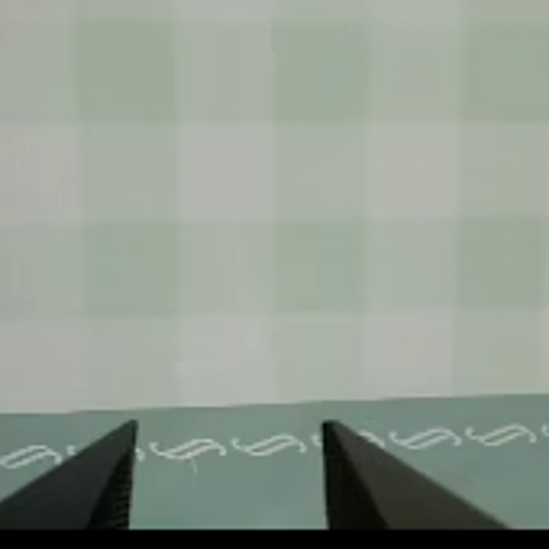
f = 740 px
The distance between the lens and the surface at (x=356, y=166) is 33.6 cm.
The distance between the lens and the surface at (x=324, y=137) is 33.2 cm.
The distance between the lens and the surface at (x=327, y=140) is 33.2 cm.
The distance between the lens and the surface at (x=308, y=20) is 32.5 cm.
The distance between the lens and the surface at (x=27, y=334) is 31.8 cm.
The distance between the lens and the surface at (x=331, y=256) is 33.8 cm.
